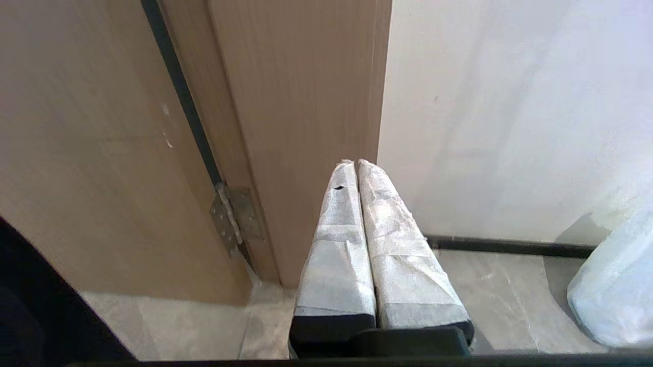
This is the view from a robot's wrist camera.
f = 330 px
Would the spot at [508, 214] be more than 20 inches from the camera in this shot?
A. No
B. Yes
B
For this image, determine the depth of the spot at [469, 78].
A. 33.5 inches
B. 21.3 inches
B
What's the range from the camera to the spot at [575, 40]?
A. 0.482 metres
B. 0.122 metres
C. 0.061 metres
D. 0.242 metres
A
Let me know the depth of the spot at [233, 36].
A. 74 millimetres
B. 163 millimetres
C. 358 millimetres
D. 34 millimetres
C
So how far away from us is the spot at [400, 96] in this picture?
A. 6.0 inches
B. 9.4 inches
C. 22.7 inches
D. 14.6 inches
C
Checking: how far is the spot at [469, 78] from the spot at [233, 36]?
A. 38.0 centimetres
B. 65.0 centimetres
A
